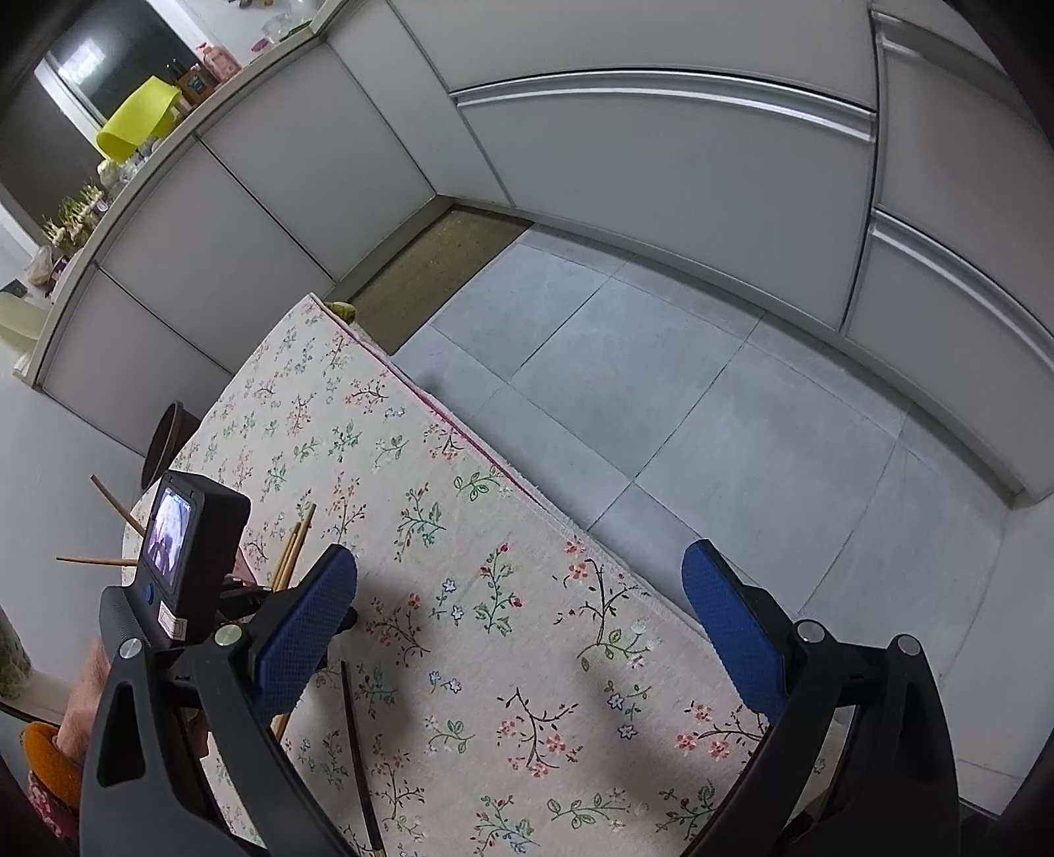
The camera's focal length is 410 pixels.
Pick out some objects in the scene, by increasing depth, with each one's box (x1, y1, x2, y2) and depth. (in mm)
floral tablecloth: [173, 297, 766, 857]; 195 mm
wooden chopstick: [271, 503, 316, 742]; 316 mm
white kitchen cabinet: [458, 72, 873, 329]; 342 mm
white kitchen cabinet: [204, 45, 434, 281]; 736 mm
brown floor mat: [350, 207, 531, 354]; 1003 mm

